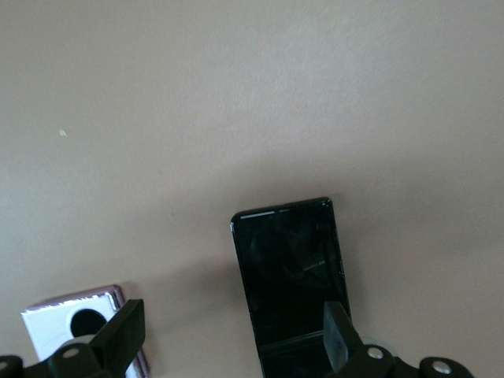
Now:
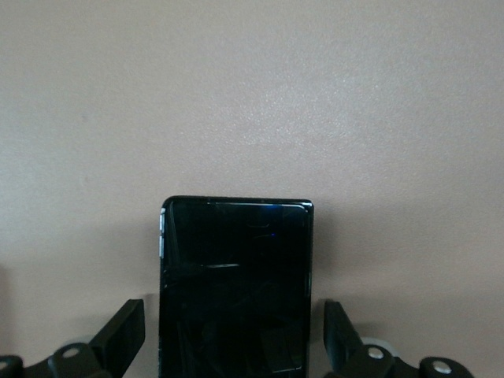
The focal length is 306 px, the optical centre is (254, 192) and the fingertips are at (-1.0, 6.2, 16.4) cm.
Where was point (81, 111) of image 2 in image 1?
[156, 167]
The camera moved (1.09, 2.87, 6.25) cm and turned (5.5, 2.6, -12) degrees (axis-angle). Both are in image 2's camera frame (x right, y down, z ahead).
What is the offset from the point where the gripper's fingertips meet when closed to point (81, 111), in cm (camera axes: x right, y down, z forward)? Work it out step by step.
Match in image 1: (156, 167)
Lens distortion: small
With the camera's turn undone = (156, 167) rotated by (-5.5, -2.6, 12) degrees = (146, 175)
Shift in x = 146 - 81 = 65 px
Pixels from centre = 146 - 254 = -108 px
Depth = (focal length * move right - pixels from centre * move ahead) / shift = (306 * 1.09 - (-108) * 6.25) / 65 = (333.54 - (-675)) / 65 = 1008.54 / 65 = 15.5 cm
Right of the camera = (x - centre x) * depth / focal length = (81 - 254) * 15.5 / 306 = -8.8 cm
Down from the camera = (y - centre y) * depth / focal length = (111 - 192) * 15.5 / 306 = -4.1 cm
Offset = (right, down, depth) - fingertips = (-8.8, -4.1, 15.5) - (-1.0, 6.2, 16.4) = (-7.8, -10.3, -0.9) cm
If I closed now, would that point be between the fingertips? no
